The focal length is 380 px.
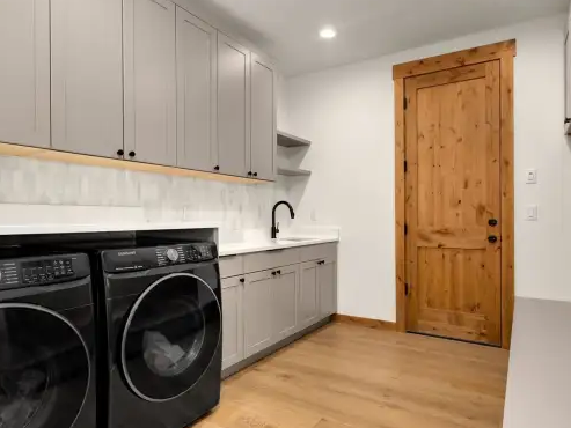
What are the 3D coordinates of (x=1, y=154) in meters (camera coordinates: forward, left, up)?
(2.06, 1.48, 0.31)

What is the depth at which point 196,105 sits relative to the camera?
8.76ft

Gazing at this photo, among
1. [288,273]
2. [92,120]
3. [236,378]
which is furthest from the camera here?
[288,273]

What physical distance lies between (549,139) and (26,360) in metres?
3.47

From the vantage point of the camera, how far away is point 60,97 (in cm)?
195

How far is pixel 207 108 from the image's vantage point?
277 cm

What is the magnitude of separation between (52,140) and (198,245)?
88cm

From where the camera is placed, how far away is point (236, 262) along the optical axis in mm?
2599

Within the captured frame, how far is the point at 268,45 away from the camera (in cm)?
347

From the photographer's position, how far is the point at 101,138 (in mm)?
2126

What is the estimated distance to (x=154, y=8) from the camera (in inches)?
93.0

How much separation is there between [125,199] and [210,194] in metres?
0.81

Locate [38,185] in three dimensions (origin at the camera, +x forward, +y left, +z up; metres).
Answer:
(2.21, 1.38, 0.16)

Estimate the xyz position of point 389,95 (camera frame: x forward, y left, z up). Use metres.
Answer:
(3.59, -1.01, 1.14)

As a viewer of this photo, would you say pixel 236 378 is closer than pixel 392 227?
Yes

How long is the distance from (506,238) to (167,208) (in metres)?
2.71

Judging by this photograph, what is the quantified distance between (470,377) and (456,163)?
1.72m

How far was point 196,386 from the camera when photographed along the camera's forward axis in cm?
203

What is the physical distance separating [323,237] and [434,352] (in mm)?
1470

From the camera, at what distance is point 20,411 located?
4.57 feet

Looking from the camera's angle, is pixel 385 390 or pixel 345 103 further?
pixel 345 103

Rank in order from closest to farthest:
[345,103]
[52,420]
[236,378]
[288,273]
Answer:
1. [52,420]
2. [236,378]
3. [288,273]
4. [345,103]

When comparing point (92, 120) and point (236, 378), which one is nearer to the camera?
point (92, 120)
